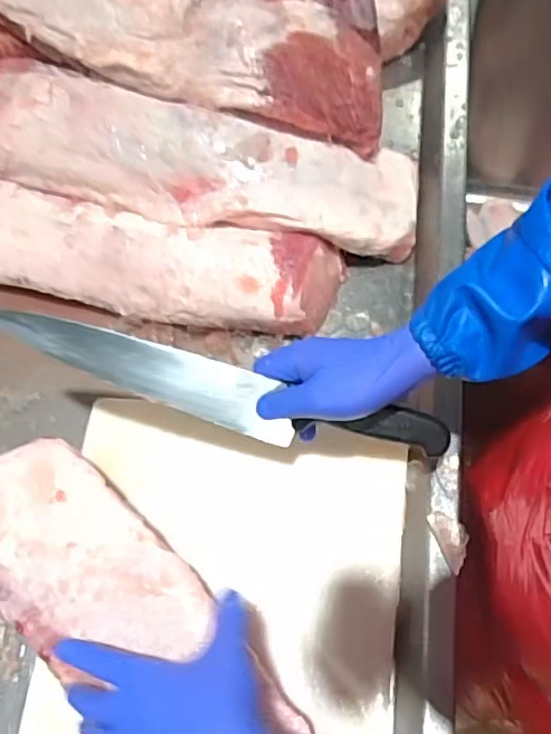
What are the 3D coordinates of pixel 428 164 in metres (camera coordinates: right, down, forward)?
(0.173, -0.199, 0.720)

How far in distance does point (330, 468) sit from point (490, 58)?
985mm

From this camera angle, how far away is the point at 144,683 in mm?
382

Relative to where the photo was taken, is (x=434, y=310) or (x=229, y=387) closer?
(x=434, y=310)

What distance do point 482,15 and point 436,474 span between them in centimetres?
94.8

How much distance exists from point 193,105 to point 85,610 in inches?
18.03

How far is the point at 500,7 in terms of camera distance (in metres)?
1.165

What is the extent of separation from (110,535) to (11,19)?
48.0 cm

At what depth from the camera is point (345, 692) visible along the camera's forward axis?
0.467 m

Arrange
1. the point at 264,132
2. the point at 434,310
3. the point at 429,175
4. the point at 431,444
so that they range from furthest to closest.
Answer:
the point at 429,175, the point at 264,132, the point at 431,444, the point at 434,310

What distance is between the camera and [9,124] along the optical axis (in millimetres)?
691

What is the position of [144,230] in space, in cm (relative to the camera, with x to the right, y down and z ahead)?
(-11.4, -11.2, 66.6)

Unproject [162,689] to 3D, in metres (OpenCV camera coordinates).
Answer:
(-0.069, 0.207, 0.373)

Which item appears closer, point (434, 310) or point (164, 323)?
point (434, 310)

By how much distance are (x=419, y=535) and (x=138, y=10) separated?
1.717ft

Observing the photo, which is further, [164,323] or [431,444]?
[164,323]

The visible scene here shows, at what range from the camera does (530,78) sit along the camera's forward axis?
4.126ft

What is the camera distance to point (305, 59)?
642 millimetres

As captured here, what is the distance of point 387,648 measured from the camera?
484mm

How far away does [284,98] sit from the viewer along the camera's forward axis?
636 millimetres

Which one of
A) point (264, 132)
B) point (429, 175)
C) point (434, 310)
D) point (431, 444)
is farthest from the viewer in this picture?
point (429, 175)

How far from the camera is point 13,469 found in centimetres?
53.8

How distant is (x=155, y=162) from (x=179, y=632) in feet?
1.398
